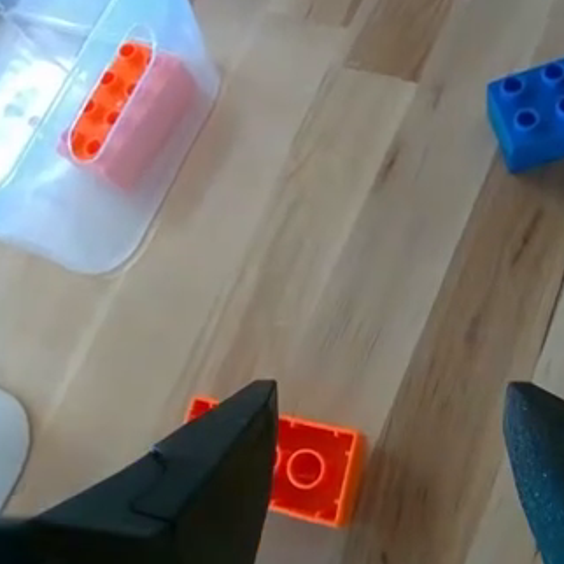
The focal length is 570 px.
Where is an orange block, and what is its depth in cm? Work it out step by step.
Pixel: (303, 468)
Endpoints: (308, 520), (324, 425)
Span in pixels = sqrt((324 - 308)^2 + (520 - 425)^2) = 96 px
Actual span: about 3.2 cm
Depth = focal length * actual span / span in pixels = 570 * 3.2 / 96 = 19.0 cm
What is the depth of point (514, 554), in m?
0.191
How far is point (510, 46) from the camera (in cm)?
24.9
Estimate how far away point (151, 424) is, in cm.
23.3
